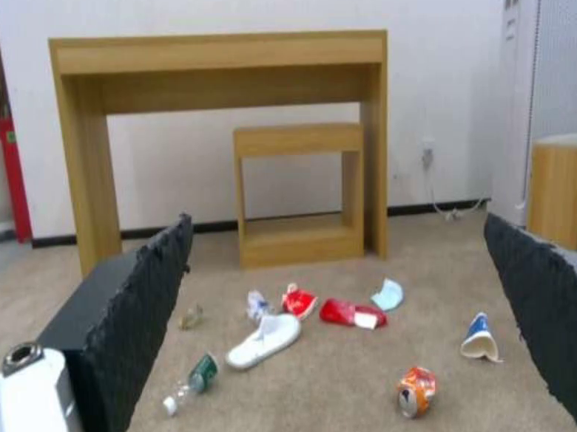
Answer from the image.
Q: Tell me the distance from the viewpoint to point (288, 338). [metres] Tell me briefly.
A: Roughly 1.07m from the viewpoint.
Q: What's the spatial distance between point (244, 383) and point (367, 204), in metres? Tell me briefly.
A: They're about 1.05m apart.
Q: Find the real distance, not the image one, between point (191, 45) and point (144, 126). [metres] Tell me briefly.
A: Just about 0.80m.
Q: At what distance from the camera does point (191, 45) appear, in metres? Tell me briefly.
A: 1.46m from the camera.
